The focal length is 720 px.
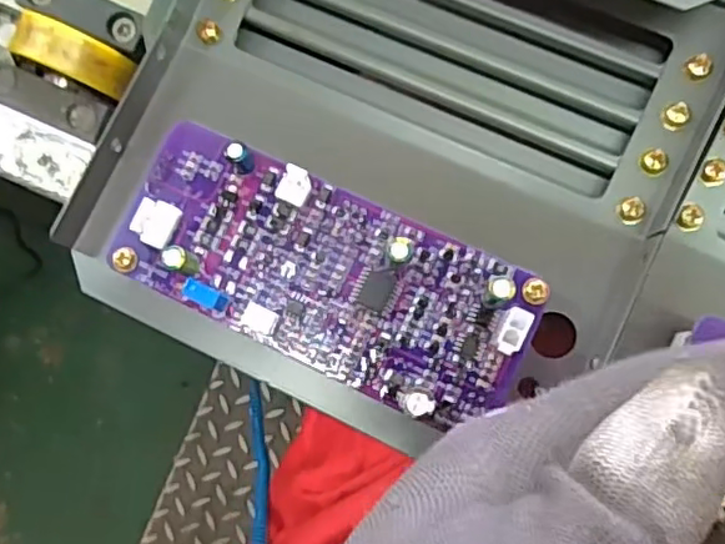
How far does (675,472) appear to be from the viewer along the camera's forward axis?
0.398ft

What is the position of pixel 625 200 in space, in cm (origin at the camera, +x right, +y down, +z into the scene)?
(7.3, -2.0, 20.5)

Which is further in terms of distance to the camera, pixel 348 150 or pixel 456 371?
pixel 348 150

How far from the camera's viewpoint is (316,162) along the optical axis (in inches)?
9.42

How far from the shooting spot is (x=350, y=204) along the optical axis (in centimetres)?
19.7

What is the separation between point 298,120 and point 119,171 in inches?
2.35

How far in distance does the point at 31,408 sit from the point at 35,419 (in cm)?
1.8

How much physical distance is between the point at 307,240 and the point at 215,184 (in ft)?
0.101

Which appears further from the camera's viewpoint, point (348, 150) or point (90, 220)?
point (348, 150)

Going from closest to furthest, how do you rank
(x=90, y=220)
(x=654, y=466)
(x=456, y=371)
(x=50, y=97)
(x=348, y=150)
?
(x=654, y=466) → (x=456, y=371) → (x=90, y=220) → (x=348, y=150) → (x=50, y=97)

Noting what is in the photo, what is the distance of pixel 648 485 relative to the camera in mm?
120

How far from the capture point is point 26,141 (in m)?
0.242

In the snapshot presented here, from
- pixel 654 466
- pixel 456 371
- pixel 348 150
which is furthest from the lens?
pixel 348 150

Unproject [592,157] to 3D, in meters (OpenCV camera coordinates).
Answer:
(0.067, -0.033, 0.214)

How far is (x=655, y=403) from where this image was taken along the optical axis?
0.127 meters

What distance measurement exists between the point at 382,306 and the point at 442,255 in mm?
21

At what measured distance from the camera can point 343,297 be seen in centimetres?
19.4

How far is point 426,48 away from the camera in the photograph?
9.04 inches

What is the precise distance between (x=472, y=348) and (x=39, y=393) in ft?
3.399

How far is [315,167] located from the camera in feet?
0.786

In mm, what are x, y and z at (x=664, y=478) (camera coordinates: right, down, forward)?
(50, 34, 121)

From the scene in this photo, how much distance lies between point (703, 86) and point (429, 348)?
104 mm

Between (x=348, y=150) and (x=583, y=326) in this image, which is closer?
(x=583, y=326)
